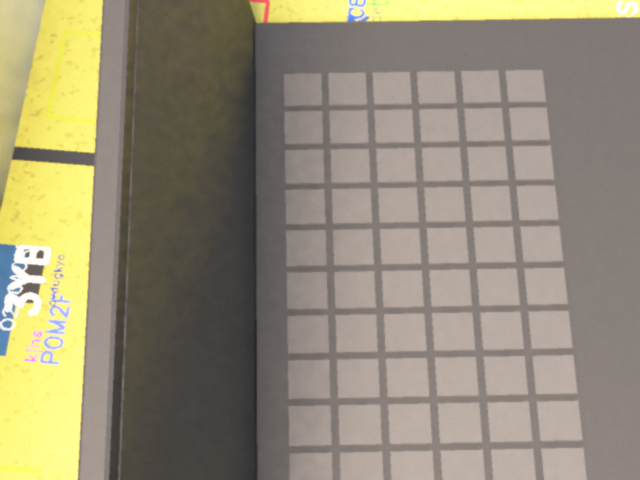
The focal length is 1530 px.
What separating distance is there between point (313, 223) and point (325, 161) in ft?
0.10

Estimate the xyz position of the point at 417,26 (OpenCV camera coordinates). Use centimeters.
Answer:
(4.3, -9.3, 66.9)

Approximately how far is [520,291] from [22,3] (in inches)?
9.48

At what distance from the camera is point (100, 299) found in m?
0.39

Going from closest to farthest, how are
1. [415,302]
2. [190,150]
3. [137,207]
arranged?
[137,207]
[190,150]
[415,302]

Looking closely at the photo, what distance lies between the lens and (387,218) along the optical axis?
62.4 cm

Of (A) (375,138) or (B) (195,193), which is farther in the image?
(A) (375,138)

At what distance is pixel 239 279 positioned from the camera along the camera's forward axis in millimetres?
571

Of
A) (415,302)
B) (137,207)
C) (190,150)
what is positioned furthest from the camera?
(415,302)

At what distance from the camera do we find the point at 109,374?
0.38 metres

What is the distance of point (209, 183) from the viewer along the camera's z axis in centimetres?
53.0

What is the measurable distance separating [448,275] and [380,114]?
8.0 cm

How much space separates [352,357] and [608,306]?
104mm

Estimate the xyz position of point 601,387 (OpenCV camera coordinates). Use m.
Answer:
(0.109, 0.057, 0.591)

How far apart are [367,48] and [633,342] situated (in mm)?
172

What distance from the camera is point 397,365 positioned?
1.949ft

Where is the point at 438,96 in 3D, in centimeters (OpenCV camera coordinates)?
(5.0, -6.1, 65.1)

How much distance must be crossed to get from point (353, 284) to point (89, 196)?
12.0 centimetres

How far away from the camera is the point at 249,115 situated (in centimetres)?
62.8

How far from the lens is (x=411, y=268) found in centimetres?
61.5

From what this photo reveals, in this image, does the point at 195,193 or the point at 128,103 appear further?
the point at 195,193

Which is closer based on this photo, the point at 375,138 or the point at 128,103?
the point at 128,103

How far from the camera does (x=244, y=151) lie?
60.8 centimetres
